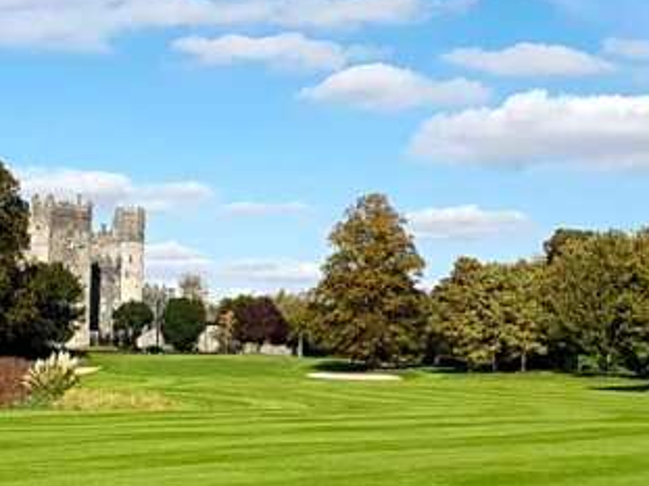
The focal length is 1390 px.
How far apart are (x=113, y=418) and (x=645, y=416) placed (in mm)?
16264

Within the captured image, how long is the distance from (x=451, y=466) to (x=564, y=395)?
160ft

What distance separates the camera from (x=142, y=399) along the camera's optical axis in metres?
49.1

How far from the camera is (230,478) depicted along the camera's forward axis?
19.6 meters

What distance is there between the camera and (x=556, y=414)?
4336 cm

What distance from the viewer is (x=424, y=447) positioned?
26.0m

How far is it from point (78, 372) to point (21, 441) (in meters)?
28.1

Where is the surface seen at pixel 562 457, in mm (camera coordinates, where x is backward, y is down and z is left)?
(-24268, 3789, -4194)

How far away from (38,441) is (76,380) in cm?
2583

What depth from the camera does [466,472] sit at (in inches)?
829

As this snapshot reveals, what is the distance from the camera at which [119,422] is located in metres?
34.0

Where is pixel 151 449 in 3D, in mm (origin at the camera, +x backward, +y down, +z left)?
(-24625, 3665, 3069)

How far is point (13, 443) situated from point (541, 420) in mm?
17030

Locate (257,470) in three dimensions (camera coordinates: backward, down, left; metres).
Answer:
(-20.80, 3.42, 1.00)

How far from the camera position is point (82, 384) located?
54011 mm

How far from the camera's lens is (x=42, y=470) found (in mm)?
20457

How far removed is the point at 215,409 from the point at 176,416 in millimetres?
6685

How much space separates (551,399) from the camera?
61.4 metres
